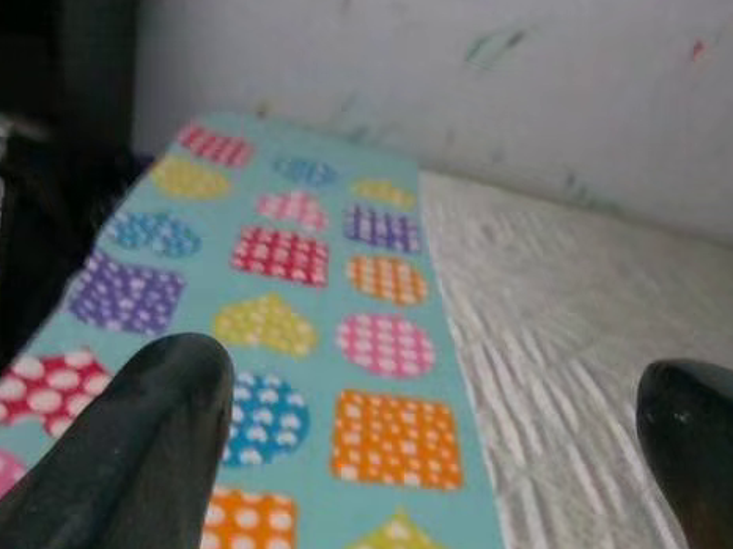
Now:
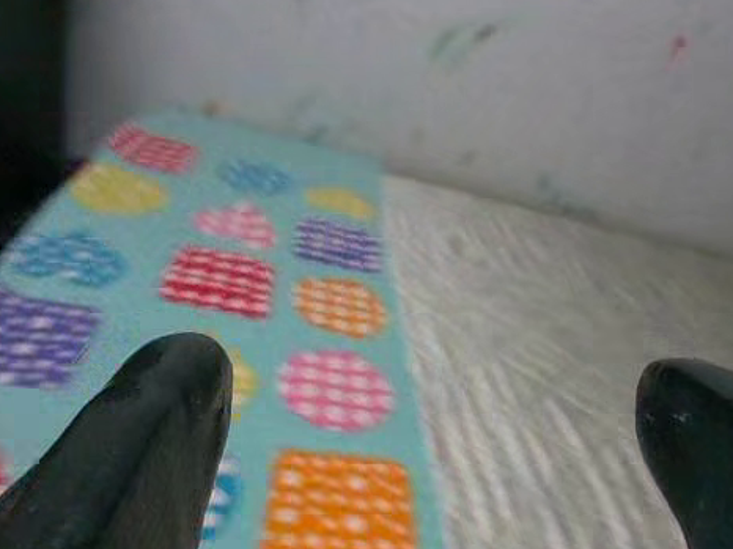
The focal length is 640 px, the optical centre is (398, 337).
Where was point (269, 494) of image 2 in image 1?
[336, 422]
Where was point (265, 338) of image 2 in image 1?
[323, 303]
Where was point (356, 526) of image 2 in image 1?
[409, 449]
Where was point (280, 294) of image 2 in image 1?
[334, 268]
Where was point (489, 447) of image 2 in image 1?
[521, 396]
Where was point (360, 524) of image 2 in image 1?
[413, 448]
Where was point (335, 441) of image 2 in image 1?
[389, 385]
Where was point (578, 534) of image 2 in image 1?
[599, 466]
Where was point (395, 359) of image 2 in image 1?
[437, 323]
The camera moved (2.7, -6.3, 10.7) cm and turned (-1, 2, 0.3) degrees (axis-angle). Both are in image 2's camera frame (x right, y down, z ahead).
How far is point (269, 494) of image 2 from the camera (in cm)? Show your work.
In image 1: (336, 422)
Lens distortion: small
Without the rotation = (336, 422) rotated by (1, -2, -0.3) degrees = (314, 411)
Parallax in y = 411 − 494 = -83 px
Pixels from centre = 411 − 337 = 74 px
Depth = (focal length × move down − pixels from centre × move ahead) / parallax = (640 × (-6.3) − 74 × 10.7) / (-83) = (-4032 − 791.8) / (-83) = -4823.8 / (-83) = 58.1 cm
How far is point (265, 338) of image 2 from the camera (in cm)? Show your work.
In image 1: (323, 303)
Lens distortion: small
Without the rotation = (323, 303) rotated by (1, -2, -0.3) degrees = (300, 292)
Parallax in y = 292 − 338 = -46 px
Pixels from centre = 292 − 337 = -45 px
Depth = (focal length × move down − pixels from centre × move ahead) / parallax = (640 × (-6.3) − (-45) × 10.7) / (-46) = (-4032 − (-481.5)) / (-46) = -3550.5 / (-46) = 77.2 cm
